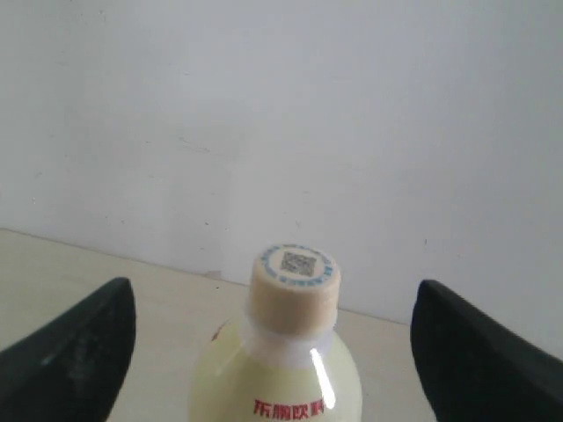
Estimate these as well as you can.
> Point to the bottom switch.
No bottom switch in this image
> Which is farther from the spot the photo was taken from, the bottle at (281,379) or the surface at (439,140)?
The surface at (439,140)
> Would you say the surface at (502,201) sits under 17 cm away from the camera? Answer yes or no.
No
